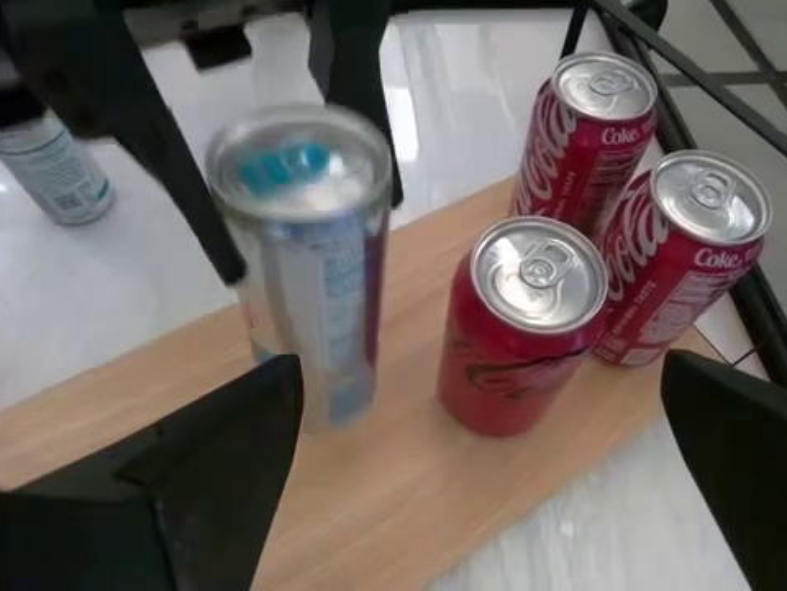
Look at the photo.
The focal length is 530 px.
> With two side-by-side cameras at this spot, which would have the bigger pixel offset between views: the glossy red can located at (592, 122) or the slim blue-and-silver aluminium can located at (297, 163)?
the slim blue-and-silver aluminium can
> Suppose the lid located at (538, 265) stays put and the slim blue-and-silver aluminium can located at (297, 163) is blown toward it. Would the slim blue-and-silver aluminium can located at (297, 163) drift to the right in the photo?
yes
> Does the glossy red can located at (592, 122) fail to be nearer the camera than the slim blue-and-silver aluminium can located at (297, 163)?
yes
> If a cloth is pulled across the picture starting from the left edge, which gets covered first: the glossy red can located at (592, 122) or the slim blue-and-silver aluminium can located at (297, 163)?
the slim blue-and-silver aluminium can
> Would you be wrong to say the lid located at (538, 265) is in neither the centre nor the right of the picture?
yes
